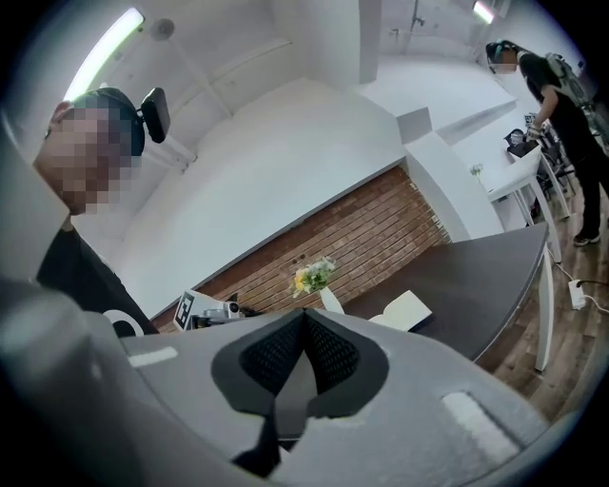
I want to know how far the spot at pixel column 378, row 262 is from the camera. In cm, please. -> Around 93.3 centimetres
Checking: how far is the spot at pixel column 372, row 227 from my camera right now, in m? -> Around 0.976 metres
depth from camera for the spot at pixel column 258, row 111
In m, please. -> Around 1.209 metres
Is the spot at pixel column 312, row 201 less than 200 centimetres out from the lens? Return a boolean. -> True
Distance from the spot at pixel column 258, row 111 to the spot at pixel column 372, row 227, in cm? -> Around 164.8 centimetres
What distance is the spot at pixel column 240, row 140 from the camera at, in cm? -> Around 117.8 centimetres
